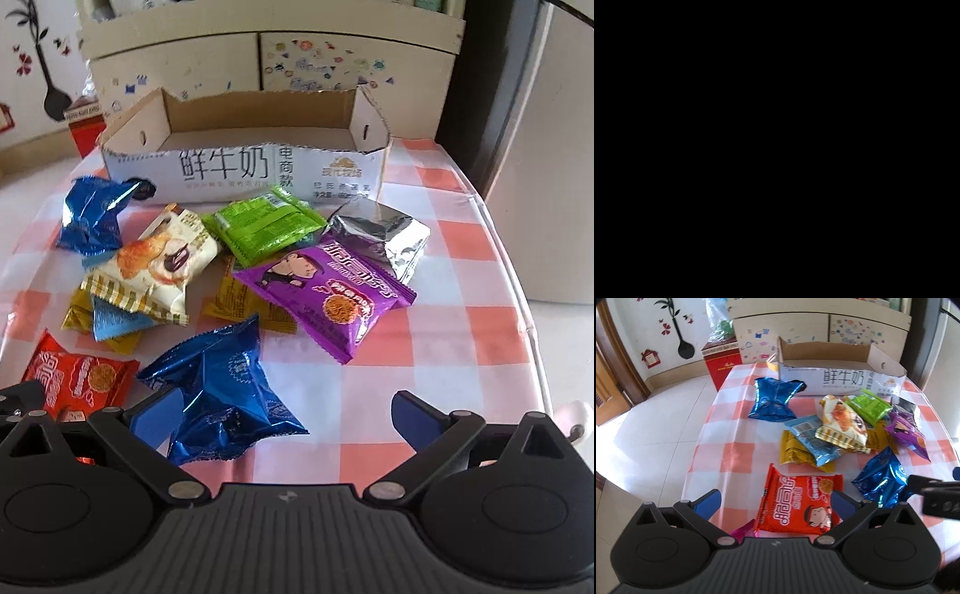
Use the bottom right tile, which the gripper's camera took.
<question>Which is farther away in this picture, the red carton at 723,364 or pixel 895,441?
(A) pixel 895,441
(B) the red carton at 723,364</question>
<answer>B</answer>
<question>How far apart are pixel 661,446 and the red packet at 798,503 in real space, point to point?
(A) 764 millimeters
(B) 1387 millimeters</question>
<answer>A</answer>
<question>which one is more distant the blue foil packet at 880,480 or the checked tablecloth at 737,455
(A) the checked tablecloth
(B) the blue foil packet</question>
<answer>A</answer>
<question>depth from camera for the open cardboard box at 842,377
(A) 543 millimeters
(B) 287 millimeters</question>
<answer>B</answer>
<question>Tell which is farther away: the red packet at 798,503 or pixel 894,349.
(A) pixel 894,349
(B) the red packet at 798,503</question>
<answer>A</answer>
